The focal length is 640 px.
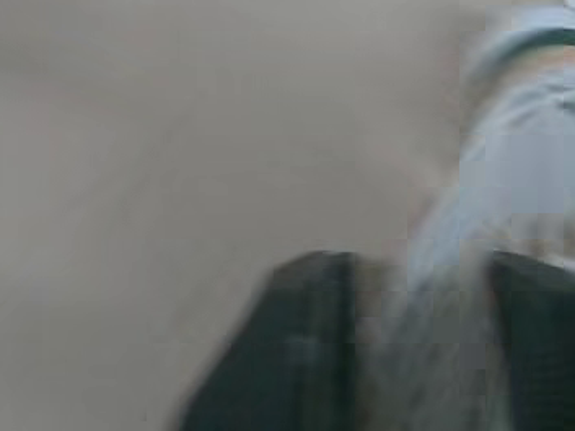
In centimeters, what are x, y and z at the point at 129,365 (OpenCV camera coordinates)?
(-2.3, 2.2, 9.6)

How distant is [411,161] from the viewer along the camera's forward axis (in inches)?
4.74

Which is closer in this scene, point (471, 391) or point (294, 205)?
point (471, 391)

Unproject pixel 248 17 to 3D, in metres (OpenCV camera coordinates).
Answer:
(-0.008, -0.044, 0.142)

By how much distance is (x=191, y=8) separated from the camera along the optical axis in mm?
144

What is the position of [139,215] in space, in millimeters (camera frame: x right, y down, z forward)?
(-25, 0, 112)

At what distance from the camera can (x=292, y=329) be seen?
0.237ft

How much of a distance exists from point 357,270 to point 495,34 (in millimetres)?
74

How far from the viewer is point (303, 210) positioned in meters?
0.113

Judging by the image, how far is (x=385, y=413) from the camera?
0.089 metres

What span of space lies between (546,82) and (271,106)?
5.3 centimetres

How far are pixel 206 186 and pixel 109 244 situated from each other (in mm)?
19

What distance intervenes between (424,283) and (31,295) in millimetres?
60

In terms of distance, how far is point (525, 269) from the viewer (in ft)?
0.262

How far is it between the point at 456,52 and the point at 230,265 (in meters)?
0.073

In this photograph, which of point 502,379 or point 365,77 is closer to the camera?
point 502,379

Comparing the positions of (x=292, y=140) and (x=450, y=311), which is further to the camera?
(x=292, y=140)

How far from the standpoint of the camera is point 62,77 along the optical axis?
131mm

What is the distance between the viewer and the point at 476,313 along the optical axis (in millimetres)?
89

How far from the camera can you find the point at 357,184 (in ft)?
0.383

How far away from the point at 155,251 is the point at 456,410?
54mm
